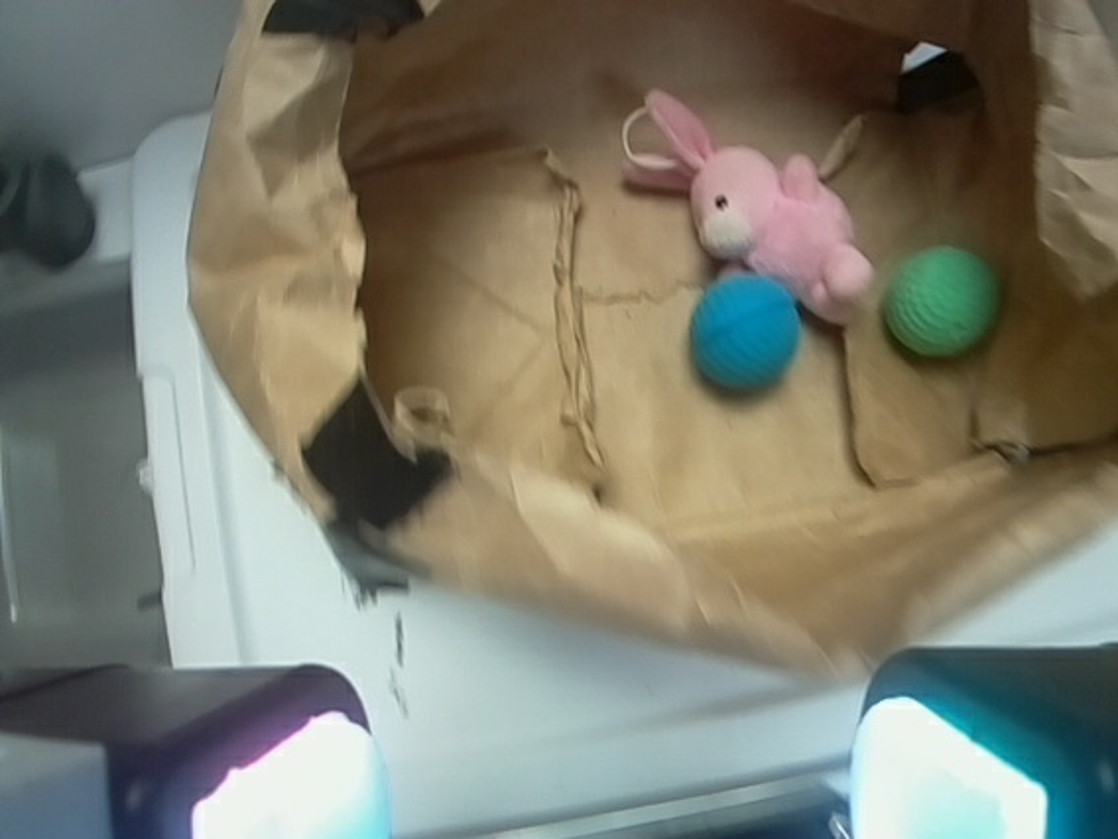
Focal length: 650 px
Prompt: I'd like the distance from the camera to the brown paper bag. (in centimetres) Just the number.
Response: 25.0

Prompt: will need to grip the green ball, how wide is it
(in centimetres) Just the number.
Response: 3.9

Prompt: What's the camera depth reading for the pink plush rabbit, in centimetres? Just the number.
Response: 23.0

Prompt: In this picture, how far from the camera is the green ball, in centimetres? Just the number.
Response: 22.6

